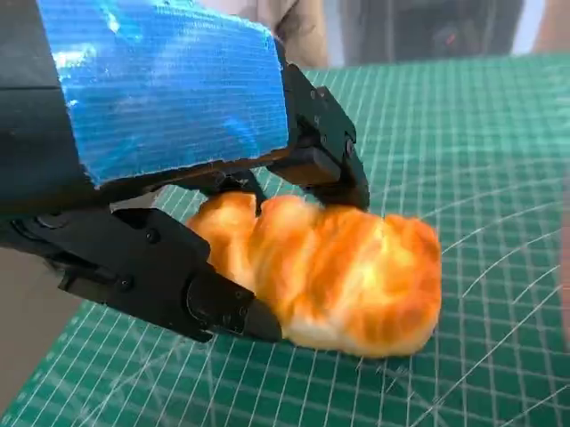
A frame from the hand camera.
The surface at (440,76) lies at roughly 277 mm from the camera.
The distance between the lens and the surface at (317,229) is 139 mm.
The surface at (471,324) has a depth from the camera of 143 mm.
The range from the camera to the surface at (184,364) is 157 mm.
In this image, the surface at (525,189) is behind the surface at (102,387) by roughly 27 mm.
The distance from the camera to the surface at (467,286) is 154 mm.
